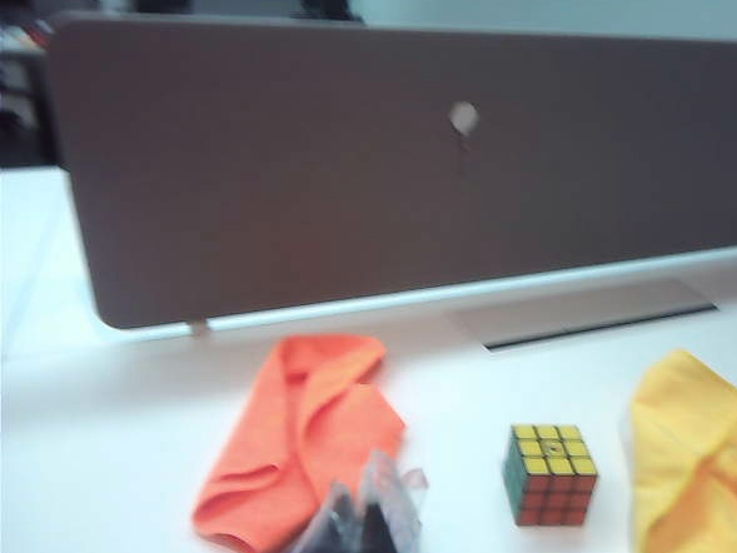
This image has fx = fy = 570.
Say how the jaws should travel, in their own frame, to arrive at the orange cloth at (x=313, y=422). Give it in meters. left by 0.082 / down by 0.270 / forward by 0.325
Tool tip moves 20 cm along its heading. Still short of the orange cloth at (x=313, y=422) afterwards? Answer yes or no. yes
